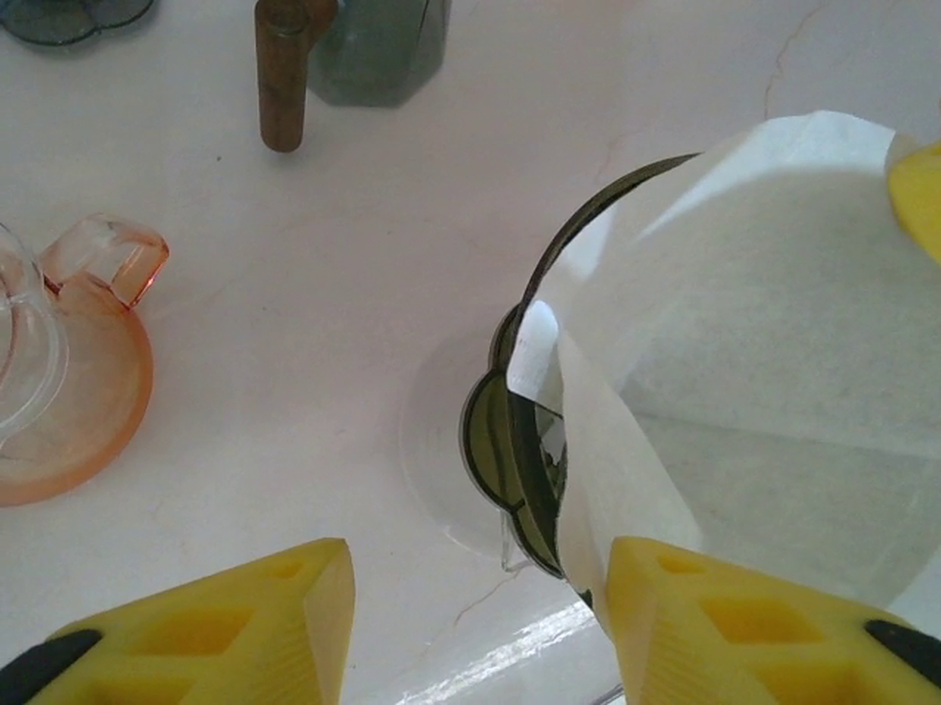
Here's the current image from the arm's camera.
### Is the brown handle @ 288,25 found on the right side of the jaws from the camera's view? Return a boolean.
False

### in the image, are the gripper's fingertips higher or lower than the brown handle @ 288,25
Lower

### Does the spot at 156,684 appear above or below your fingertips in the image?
Below

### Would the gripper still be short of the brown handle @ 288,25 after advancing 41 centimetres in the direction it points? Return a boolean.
False

